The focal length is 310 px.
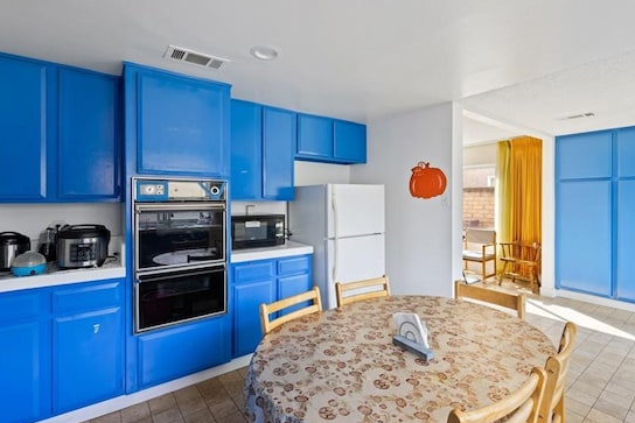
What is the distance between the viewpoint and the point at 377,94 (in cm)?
279

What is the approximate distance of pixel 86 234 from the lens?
6.98 ft

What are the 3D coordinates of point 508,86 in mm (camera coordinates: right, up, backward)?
(1616, 1058, -2533)

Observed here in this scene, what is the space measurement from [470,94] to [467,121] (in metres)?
1.32

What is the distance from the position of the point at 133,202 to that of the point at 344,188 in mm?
1787

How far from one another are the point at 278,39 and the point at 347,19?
1.47ft

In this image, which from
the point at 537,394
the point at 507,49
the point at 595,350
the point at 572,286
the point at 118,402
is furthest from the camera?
the point at 572,286

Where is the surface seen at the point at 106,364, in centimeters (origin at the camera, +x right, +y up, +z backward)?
(-140, -101, -217)

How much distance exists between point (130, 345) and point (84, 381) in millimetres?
297

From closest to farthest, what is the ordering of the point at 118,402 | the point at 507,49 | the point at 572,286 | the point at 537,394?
the point at 537,394 → the point at 507,49 → the point at 118,402 → the point at 572,286

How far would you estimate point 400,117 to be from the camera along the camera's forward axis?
3.45 metres

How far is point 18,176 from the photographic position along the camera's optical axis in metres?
2.09

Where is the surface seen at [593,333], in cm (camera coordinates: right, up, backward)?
(295, -130, -327)

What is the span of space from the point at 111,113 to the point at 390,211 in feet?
9.18

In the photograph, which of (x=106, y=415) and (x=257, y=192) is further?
(x=257, y=192)

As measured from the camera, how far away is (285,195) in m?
3.29

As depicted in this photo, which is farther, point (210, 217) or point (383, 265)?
point (383, 265)

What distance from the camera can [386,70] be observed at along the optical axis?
2.24m

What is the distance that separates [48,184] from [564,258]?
234 inches

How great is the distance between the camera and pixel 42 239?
238 centimetres

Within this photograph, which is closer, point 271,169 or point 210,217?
point 210,217

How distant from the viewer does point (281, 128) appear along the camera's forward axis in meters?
3.24

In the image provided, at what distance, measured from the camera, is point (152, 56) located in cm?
205
